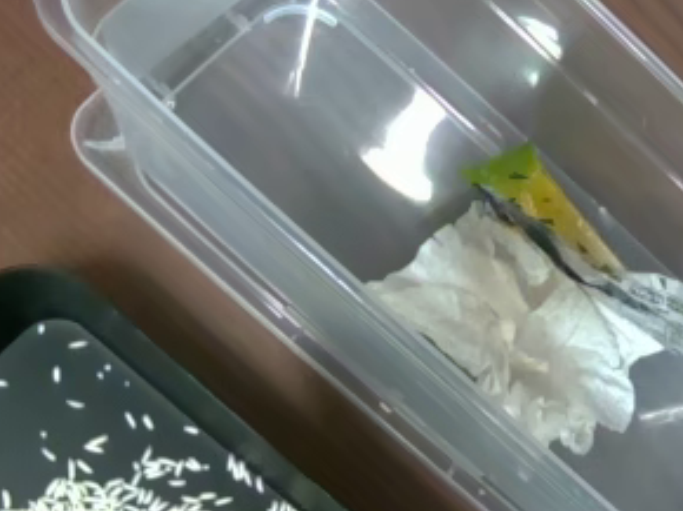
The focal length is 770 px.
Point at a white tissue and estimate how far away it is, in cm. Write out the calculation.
Position in the image: (526, 328)
Edge pixels: (426, 244), (629, 419)
Size in the image = sqrt((629 - 426)^2 + (419 - 244)^2) = 268 px
Actual size: about 10.5 cm
Depth = focal length * actual size / size in the image = 770 * 10.5 / 268 = 30.2 cm
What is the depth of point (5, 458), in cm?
27.4
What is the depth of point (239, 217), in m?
0.257
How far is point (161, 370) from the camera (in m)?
0.290
